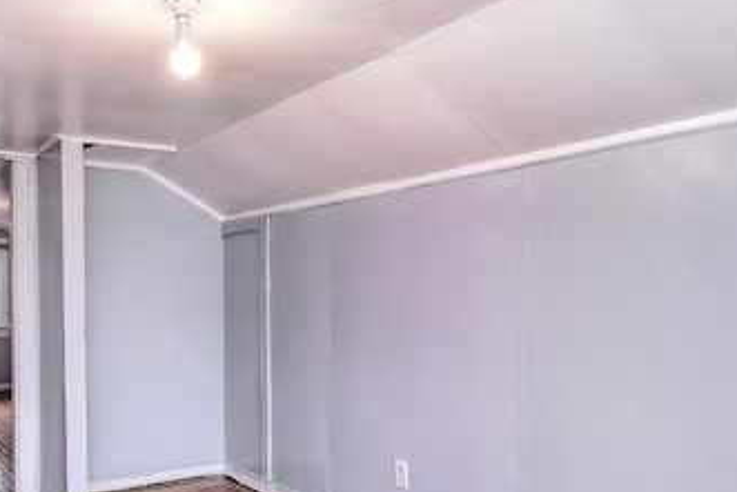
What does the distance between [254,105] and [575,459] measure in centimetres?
218

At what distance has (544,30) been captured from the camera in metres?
2.37

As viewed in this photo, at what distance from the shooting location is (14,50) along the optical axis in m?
2.57

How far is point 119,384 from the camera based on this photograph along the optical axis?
4791mm

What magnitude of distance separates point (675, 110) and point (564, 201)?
0.56 metres

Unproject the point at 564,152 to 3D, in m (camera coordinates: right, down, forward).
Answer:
(0.77, -0.36, 2.93)

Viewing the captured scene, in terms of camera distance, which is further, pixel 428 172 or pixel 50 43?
pixel 428 172

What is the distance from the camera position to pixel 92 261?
477 centimetres

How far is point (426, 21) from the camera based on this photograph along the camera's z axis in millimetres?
2451

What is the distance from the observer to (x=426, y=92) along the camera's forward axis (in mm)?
2913

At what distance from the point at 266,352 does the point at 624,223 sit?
2.77m

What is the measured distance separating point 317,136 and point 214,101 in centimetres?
54

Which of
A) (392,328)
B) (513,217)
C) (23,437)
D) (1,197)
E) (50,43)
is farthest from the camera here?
(1,197)

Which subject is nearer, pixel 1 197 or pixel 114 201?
pixel 114 201

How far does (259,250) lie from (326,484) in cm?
166

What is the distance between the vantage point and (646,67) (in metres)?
2.36

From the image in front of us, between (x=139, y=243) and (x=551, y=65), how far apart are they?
340cm

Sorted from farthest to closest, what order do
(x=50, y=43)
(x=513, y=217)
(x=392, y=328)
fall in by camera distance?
(x=392, y=328) → (x=513, y=217) → (x=50, y=43)

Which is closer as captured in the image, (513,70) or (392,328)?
(513,70)

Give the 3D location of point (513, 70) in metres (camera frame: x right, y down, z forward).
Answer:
(0.50, -0.61, 2.59)

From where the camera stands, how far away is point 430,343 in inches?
139

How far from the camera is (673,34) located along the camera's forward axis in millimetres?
2194

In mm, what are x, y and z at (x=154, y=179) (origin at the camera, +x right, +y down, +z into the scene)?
(-1567, -480, 5083)
